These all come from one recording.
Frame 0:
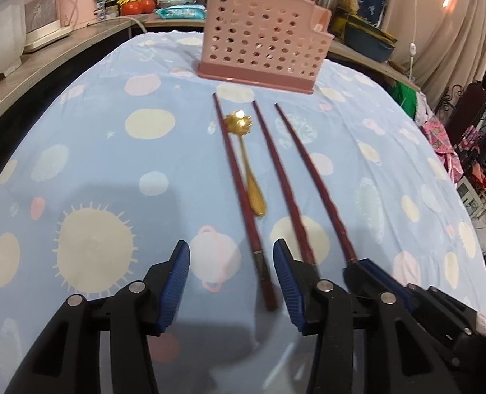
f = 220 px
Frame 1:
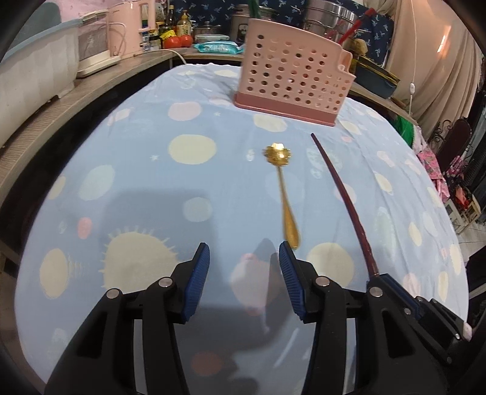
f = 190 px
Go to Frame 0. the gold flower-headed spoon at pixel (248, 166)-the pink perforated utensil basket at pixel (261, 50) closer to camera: the gold flower-headed spoon
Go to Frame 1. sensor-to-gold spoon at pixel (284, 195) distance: 6.7 inches
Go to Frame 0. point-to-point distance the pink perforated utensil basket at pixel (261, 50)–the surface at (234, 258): 10.3 inches
